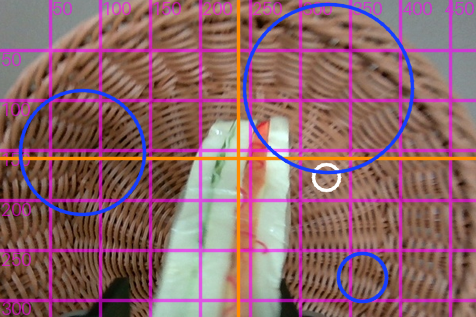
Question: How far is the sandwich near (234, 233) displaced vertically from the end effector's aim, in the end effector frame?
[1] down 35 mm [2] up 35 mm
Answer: [2]

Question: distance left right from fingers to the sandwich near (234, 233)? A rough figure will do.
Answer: right 17 mm

